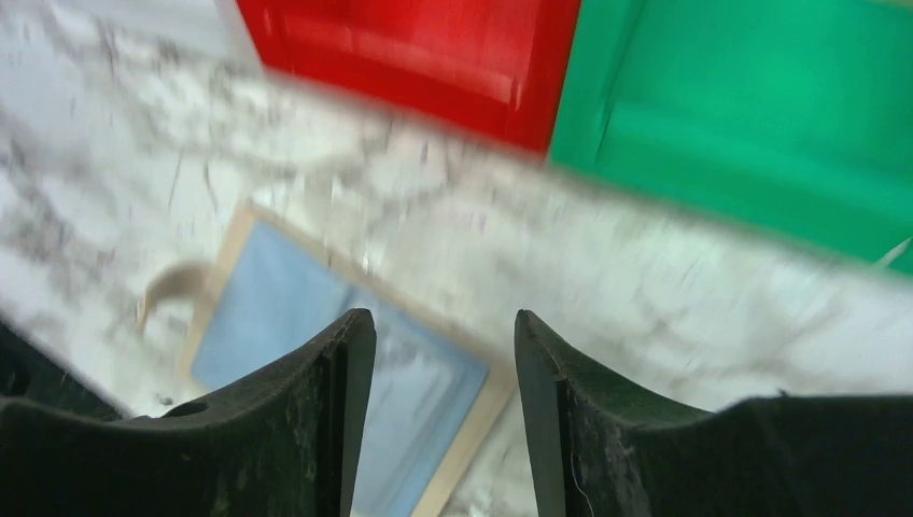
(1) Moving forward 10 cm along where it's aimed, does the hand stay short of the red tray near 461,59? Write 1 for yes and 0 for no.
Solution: 0
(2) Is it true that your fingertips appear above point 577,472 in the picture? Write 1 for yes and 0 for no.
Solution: 1
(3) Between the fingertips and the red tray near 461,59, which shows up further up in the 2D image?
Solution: the red tray near 461,59
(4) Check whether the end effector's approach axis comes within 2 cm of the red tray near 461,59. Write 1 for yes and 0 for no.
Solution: 0
